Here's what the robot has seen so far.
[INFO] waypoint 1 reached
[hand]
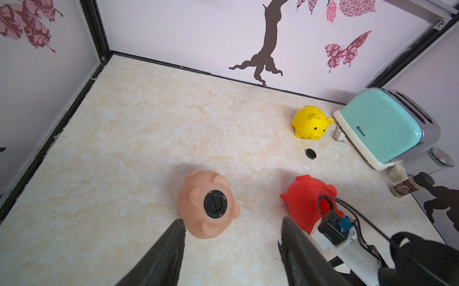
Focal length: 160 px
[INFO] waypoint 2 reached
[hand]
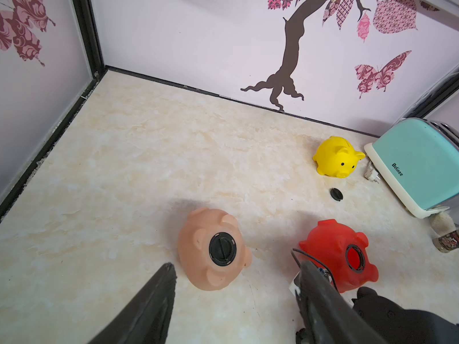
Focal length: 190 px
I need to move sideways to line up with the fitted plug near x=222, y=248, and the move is 0.018 metres left.
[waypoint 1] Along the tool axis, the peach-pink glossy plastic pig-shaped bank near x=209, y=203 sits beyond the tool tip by 0.138 metres.
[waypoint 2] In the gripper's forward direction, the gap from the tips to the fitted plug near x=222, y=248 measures 0.141 metres.
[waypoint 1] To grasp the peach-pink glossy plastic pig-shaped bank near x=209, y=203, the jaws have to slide left.
